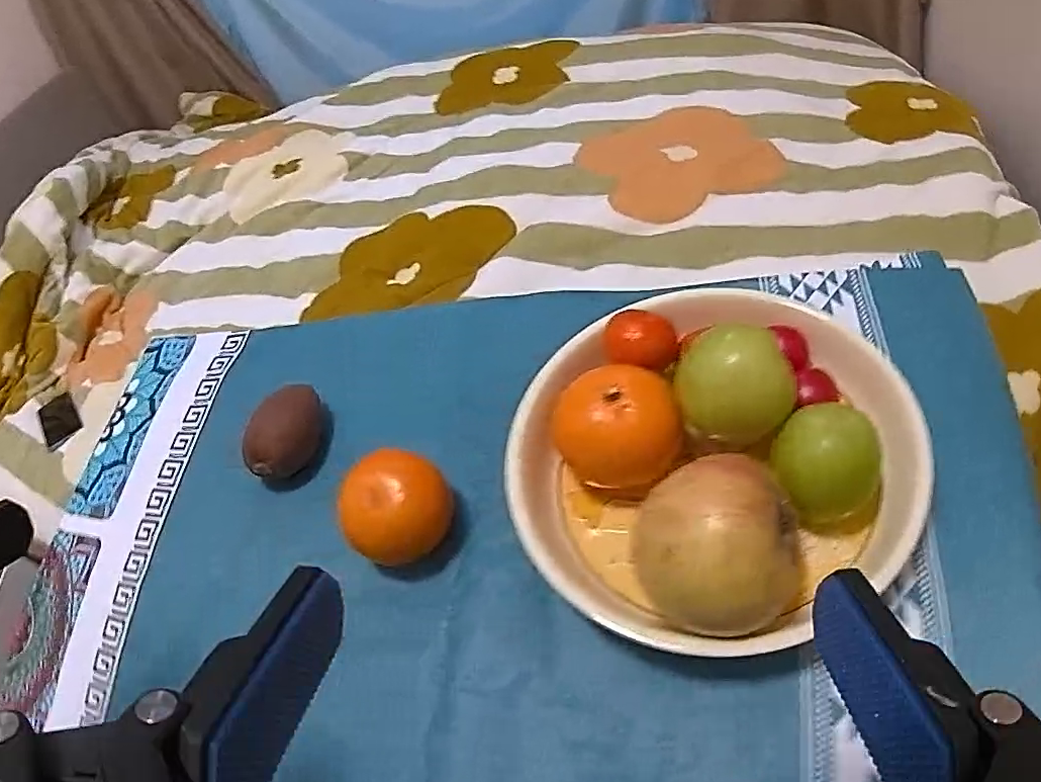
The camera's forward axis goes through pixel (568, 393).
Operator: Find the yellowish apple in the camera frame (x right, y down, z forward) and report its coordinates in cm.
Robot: [5.0, 4.6, 20.6]
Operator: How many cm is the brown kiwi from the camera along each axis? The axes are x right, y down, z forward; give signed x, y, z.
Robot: [-17.0, 1.3, 33.5]
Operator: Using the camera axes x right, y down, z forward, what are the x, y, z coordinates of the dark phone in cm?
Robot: [-82.6, 1.5, 74.7]
